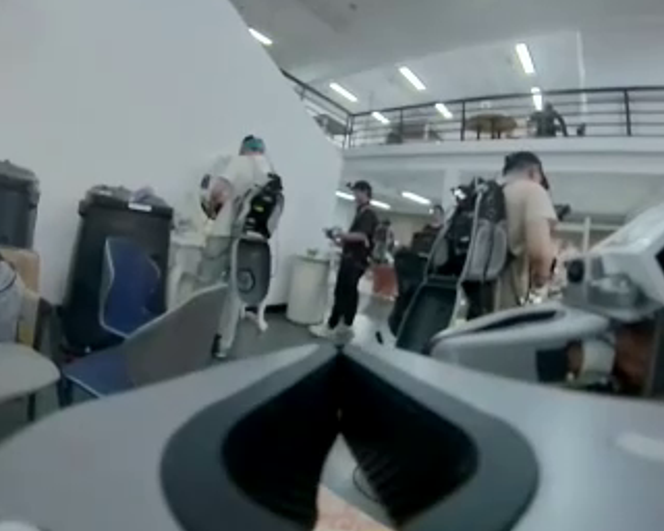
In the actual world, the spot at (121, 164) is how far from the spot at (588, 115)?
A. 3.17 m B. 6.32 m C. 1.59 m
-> B. 6.32 m
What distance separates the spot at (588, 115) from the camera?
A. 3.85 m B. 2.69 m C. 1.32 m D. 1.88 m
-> A. 3.85 m
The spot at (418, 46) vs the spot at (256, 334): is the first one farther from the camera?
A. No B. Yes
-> B. Yes
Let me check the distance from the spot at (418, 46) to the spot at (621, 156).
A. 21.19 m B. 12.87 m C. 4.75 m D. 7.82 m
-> C. 4.75 m
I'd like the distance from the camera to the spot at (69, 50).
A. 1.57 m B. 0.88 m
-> A. 1.57 m
